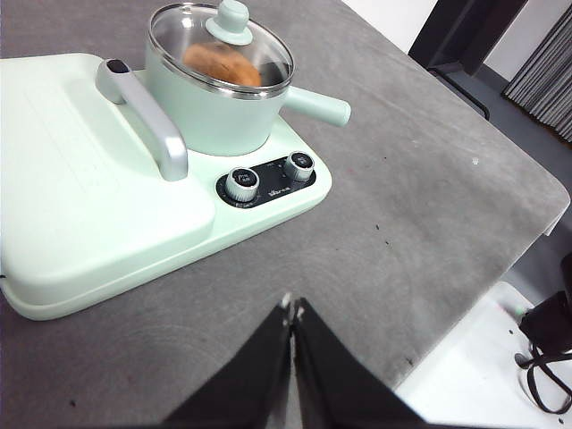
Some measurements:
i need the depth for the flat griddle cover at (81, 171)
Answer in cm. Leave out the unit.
34.0
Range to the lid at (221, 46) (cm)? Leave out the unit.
42.2
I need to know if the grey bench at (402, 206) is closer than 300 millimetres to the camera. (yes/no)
no
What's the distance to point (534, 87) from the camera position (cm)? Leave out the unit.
306.4
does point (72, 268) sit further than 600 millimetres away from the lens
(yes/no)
no
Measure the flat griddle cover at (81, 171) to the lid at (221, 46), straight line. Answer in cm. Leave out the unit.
19.0
